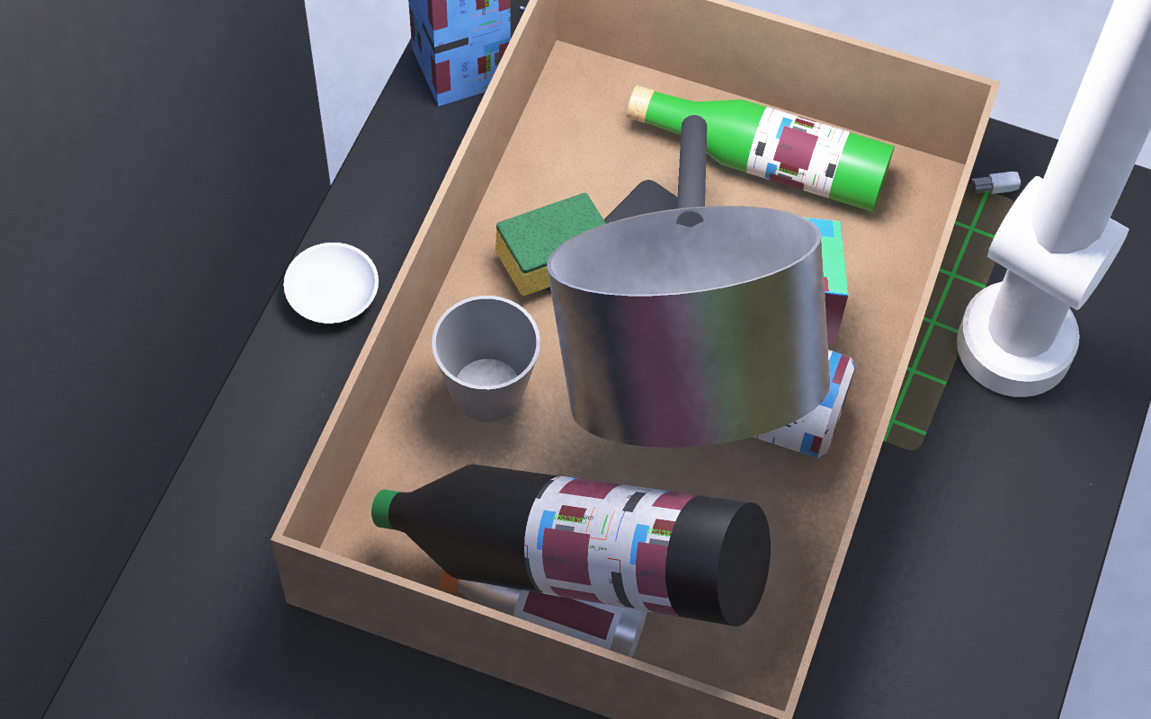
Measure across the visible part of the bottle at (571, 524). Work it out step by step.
True size ≈ 8.6 cm
Endpoints: (562, 596), (578, 478)
Apparent size = √((578 - 562)² + (596 - 478)²) = 119 px
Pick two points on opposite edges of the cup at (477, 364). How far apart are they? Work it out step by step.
True size ≈ 9.8 cm
Endpoints: (461, 411), (502, 298)
Apparent size = √((502 - 461)² + (411 - 298)²) = 120 px
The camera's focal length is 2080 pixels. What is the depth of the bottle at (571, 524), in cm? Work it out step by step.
Distance from the camera = focal length × true size / apparent size = 2080 × 8.6 / 119 = 150.3 cm
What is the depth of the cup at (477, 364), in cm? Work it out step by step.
Distance from the camera = focal length × true size / apparent size = 2080 × 9.8 / 120 = 169.9 cm
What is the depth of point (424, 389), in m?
1.72
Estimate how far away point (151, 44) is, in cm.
181.6
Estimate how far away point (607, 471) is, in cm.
168.9
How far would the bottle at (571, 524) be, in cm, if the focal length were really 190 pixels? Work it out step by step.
Distance from the camera = focal length × true size / apparent size = 190 × 8.6 / 119 = 13.7 cm
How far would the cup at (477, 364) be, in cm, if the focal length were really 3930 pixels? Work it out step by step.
Distance from the camera = focal length × true size / apparent size = 3930 × 9.8 / 120 = 320.9 cm
